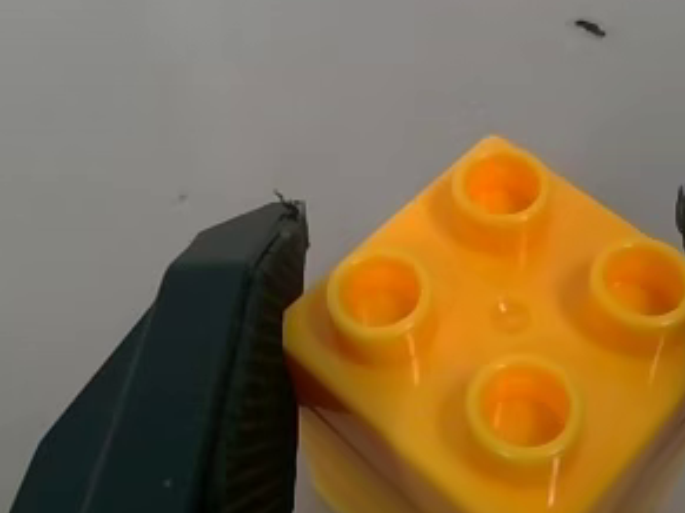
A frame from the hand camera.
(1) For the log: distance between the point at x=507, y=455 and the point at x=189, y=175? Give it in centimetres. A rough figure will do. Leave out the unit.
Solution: 7
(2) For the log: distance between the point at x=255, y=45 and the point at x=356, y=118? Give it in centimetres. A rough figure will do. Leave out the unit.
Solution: 2
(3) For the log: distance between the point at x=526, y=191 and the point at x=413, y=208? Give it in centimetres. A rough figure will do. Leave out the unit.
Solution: 1
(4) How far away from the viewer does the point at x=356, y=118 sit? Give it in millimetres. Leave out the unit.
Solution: 138
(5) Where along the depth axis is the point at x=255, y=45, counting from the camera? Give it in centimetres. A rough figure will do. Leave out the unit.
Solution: 15
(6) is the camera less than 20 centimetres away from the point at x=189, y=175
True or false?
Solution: true
